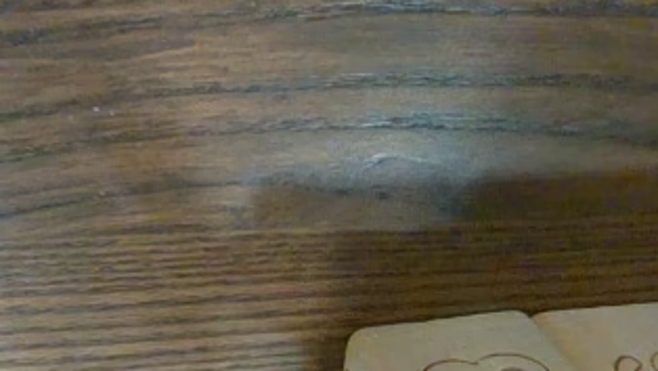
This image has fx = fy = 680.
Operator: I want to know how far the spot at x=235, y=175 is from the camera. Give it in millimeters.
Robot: roughly 85 mm
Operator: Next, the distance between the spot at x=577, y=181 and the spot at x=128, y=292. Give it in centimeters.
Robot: roughly 6.5 cm
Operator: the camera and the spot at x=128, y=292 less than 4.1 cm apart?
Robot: nope
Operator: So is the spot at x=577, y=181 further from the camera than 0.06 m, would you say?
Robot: yep
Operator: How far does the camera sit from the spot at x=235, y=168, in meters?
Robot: roughly 0.085 m
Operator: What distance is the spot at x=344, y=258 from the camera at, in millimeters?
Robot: roughly 95 mm
